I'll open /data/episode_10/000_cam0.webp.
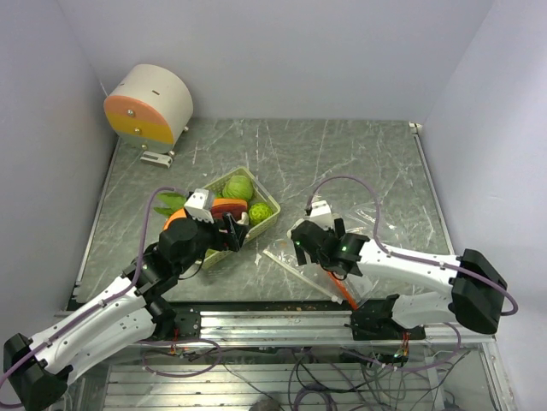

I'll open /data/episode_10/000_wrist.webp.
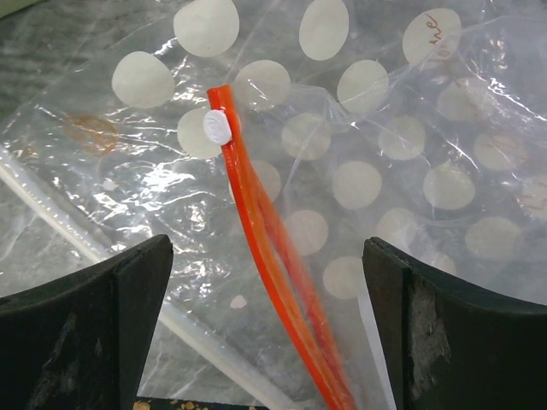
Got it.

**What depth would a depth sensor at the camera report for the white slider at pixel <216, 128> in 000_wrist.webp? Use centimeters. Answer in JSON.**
{"answer_cm": 14.9}

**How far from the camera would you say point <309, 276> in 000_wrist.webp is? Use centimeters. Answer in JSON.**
{"answer_cm": 21.7}

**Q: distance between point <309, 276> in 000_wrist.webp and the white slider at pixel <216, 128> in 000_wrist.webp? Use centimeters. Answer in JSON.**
{"answer_cm": 11.6}

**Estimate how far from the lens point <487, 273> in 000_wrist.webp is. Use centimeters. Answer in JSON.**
{"answer_cm": 23.6}

